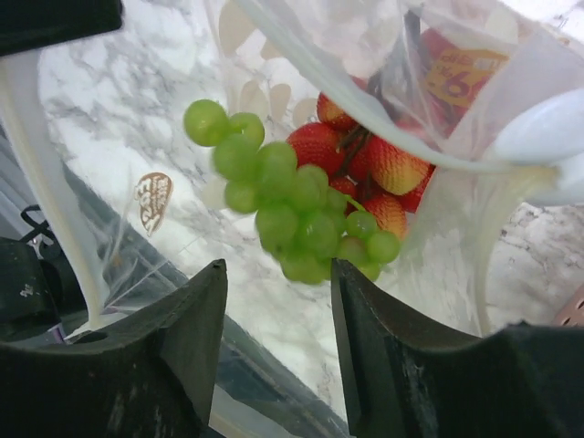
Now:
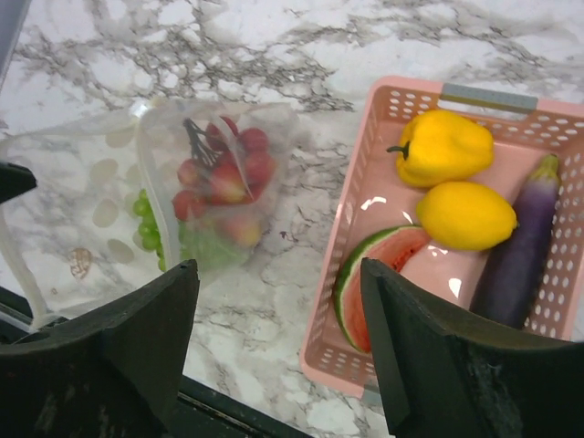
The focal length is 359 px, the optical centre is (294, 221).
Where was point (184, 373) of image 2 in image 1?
[276, 356]
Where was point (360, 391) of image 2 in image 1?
out of view
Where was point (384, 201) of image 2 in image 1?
out of view
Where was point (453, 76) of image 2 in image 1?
out of view
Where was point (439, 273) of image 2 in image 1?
out of view
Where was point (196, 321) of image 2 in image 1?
[308, 298]
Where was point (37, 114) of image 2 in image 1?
out of view
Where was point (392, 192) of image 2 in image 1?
out of view
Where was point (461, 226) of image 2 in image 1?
out of view
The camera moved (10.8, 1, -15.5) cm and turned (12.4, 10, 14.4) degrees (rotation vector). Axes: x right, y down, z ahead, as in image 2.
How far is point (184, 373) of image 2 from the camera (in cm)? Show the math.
In image 1: (276, 356)
Lens distortion: small
With the camera's turn undone = (276, 356) rotated by (-12.4, -10, -14.4) degrees = (256, 466)
Disparity in y = 466 - 373 = 93 px
Pixels from centre = 466 - 221 = 245 px
Depth = (focal length * move down - pixels from centre * move ahead) / disparity = (359 * 1 - 245 * (-15.5)) / 93 = (359 - (-3797.5)) / 93 = 4156.5 / 93 = 44.7 cm
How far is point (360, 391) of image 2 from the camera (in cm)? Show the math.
In image 1: out of view, so can't triangulate
Depth by eye ≈ 32.0 cm
